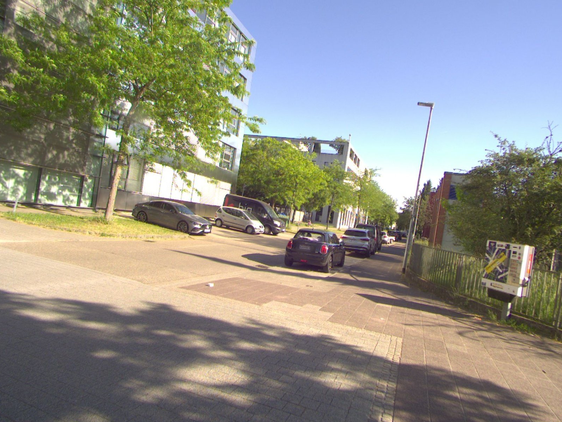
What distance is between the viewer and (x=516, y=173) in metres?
11.7

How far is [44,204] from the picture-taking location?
1684cm

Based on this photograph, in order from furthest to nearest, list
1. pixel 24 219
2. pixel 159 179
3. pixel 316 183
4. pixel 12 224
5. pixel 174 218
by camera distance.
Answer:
pixel 316 183 > pixel 159 179 > pixel 174 218 > pixel 24 219 > pixel 12 224

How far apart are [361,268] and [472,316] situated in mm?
7077

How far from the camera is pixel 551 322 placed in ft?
23.0

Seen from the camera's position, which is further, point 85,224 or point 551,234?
point 85,224

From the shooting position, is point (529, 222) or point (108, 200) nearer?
point (529, 222)

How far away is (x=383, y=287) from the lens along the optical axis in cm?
1021

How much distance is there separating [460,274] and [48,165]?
17.8 m

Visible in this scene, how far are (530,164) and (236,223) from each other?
59.3 feet

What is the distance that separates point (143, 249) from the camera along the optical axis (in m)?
11.4

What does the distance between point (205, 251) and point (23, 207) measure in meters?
9.21

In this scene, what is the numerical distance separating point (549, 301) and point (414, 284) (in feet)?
16.0

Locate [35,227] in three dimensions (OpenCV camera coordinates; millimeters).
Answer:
(-8247, 547, 11848)

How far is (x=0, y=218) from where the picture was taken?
12078mm

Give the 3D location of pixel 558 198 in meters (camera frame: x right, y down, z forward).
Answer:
(8.71, -0.36, 10.69)

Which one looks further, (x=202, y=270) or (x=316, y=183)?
(x=316, y=183)

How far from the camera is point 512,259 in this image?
715cm

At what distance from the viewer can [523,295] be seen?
6.93 metres

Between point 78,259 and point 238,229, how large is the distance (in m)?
17.0

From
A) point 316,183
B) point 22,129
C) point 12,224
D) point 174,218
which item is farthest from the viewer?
point 316,183

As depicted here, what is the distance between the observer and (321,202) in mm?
53981

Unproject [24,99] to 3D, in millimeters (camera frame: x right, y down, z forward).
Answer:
(-9071, -3789, 12606)
